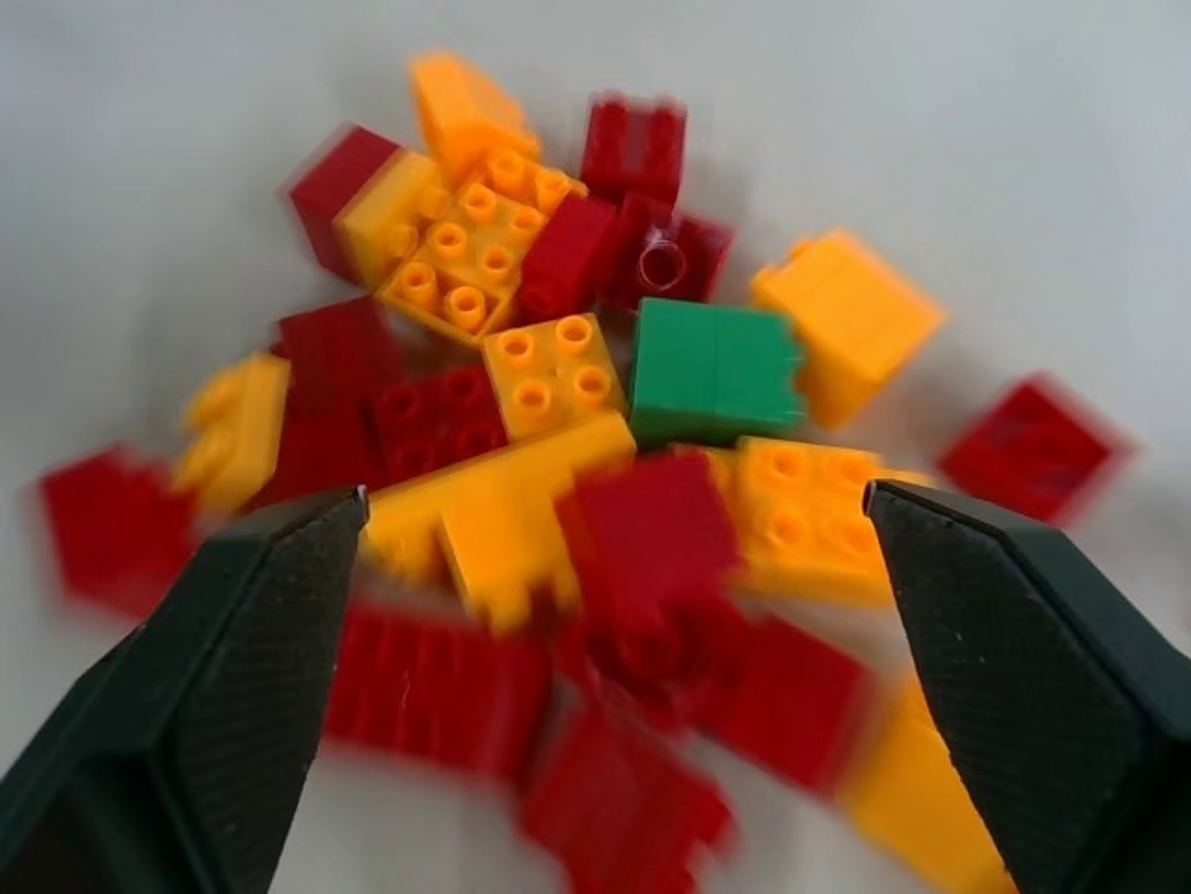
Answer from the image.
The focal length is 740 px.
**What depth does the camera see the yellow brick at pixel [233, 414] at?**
0.156 meters

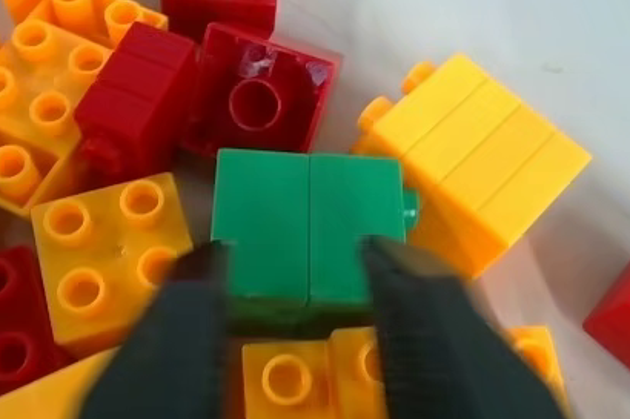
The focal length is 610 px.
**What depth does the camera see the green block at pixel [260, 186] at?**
0.117 meters

